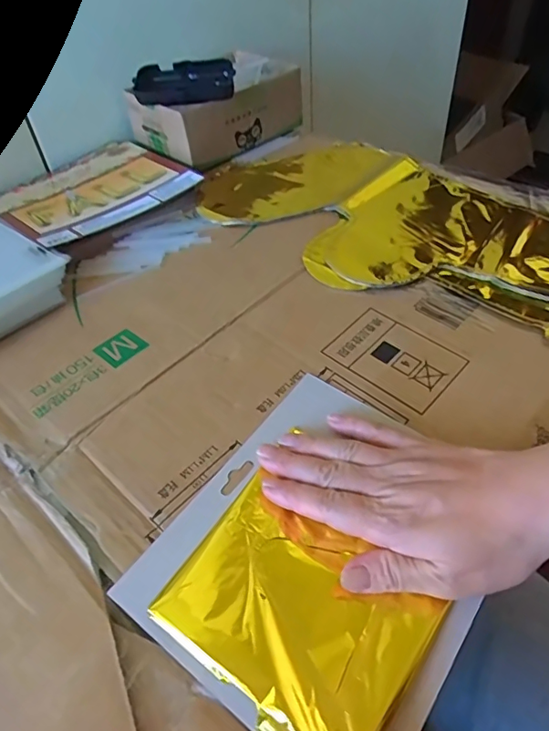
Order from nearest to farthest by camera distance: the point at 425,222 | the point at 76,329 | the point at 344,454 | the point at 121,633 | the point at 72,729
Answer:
the point at 72,729, the point at 121,633, the point at 344,454, the point at 76,329, the point at 425,222

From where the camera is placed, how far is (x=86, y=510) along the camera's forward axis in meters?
0.317

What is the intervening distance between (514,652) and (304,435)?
0.703 feet

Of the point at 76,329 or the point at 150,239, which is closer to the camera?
the point at 76,329

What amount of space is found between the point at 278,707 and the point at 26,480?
0.683ft

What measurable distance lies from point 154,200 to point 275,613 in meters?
0.429

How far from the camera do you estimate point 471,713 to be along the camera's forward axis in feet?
1.160

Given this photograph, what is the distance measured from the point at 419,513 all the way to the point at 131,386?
223 mm

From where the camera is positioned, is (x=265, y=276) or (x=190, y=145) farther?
(x=190, y=145)

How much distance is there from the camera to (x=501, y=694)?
34.9cm

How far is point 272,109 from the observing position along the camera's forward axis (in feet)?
2.073

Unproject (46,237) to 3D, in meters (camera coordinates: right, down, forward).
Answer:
(-0.219, -0.123, 0.492)

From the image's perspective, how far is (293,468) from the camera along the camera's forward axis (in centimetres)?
31.4

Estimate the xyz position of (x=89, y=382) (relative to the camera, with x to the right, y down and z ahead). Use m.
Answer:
(-0.140, 0.013, 0.389)

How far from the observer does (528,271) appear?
43.6 centimetres

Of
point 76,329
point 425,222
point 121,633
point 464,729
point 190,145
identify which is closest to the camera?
point 121,633

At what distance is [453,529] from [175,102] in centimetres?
53.4

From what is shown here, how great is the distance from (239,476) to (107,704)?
0.135 metres

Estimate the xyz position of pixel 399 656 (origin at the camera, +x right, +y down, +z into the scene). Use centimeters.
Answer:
(6.2, 14.3, 25.2)

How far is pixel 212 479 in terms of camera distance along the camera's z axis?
0.326m

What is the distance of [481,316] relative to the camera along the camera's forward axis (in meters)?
0.411

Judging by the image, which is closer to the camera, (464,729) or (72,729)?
(72,729)

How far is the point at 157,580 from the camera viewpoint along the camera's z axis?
0.286m
